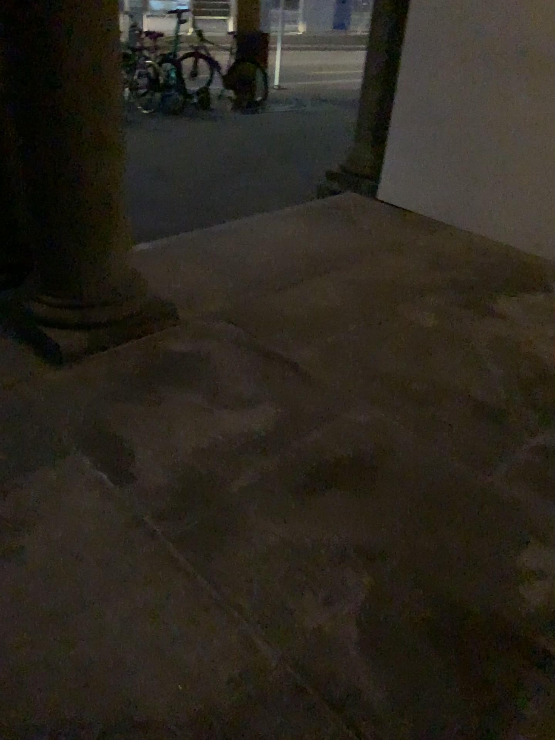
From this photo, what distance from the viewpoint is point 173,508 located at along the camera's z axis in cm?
189

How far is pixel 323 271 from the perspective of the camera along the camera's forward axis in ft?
11.5

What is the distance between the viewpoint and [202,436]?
2.19 meters

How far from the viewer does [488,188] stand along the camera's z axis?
3977 millimetres

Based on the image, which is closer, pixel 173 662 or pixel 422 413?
pixel 173 662

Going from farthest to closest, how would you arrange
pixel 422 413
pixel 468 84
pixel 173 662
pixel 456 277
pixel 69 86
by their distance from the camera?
pixel 468 84 > pixel 456 277 > pixel 422 413 > pixel 69 86 > pixel 173 662

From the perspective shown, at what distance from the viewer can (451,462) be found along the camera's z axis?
2.18 meters

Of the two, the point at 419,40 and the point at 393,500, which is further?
the point at 419,40

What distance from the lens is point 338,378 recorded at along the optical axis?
2578 millimetres

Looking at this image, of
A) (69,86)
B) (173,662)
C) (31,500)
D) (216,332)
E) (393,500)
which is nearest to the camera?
(173,662)

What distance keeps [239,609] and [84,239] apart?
61.7 inches

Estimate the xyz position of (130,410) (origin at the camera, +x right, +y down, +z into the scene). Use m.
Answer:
(-0.55, 0.18, 2.29)

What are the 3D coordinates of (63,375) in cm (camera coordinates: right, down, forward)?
(-85, 5, 244)

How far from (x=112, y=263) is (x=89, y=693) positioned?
5.58 ft

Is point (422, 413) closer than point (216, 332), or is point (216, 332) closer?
point (422, 413)

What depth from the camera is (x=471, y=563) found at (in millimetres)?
1801

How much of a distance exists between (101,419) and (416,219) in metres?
2.96

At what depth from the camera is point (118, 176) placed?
244 centimetres

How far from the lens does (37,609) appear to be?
5.13ft

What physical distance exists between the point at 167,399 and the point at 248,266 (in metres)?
1.36

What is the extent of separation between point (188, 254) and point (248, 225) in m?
0.64

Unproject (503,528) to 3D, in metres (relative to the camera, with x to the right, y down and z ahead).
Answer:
(0.71, 0.53, 1.93)

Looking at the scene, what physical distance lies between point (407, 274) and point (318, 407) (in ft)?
4.83
